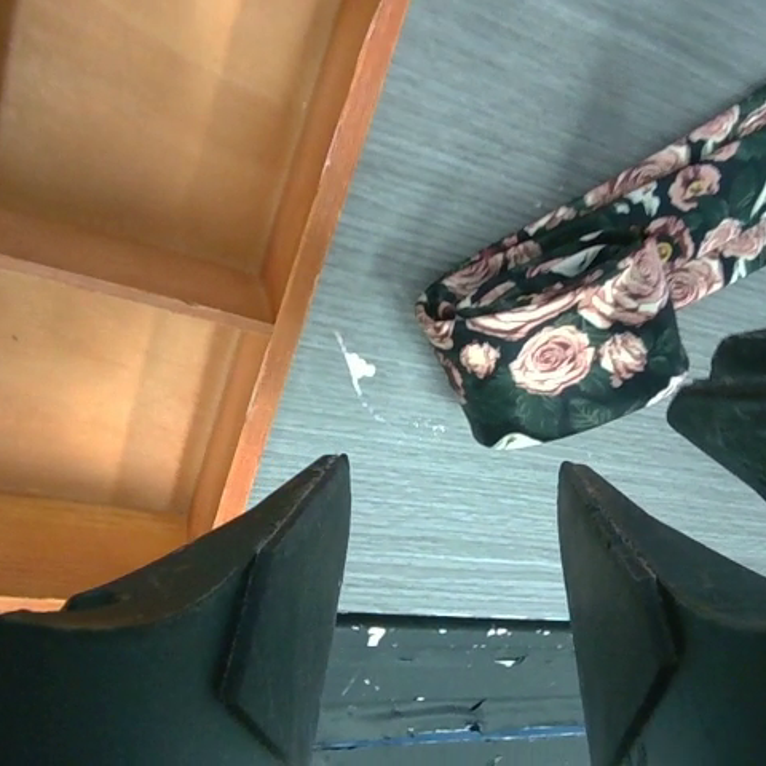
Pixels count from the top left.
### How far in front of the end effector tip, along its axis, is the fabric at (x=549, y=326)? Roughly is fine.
5 cm

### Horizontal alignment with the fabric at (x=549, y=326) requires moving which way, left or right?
Right

